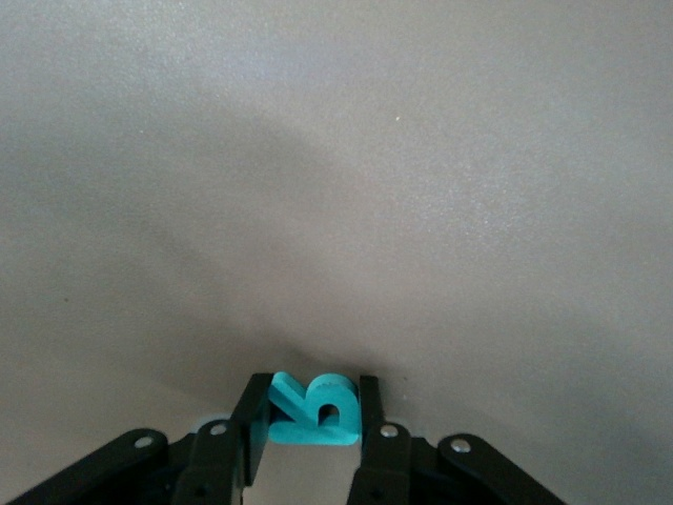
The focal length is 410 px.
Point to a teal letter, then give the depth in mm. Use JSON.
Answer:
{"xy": [315, 413], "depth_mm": 145}

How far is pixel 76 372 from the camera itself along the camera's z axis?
14.9cm

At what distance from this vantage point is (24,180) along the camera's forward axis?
0.138 metres

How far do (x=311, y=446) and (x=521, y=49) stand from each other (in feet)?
0.527

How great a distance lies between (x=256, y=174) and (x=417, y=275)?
0.067m

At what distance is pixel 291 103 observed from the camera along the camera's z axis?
0.136 meters

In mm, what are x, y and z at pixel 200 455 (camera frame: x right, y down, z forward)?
(-35, 50, 102)

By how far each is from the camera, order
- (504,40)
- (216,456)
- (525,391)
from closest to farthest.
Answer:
(216,456)
(504,40)
(525,391)

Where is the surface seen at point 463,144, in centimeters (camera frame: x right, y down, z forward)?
(4.2, -3.9, 13.9)

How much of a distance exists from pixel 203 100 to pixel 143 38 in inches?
1.06

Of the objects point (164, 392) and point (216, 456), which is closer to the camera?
point (216, 456)

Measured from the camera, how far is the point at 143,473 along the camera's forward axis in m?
0.102

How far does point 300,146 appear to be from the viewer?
138mm

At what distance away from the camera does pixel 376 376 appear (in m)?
0.153

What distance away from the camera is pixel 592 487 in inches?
6.37

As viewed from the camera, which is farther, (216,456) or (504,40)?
(504,40)

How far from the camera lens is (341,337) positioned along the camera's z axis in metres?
0.150

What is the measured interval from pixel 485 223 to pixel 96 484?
13.5cm
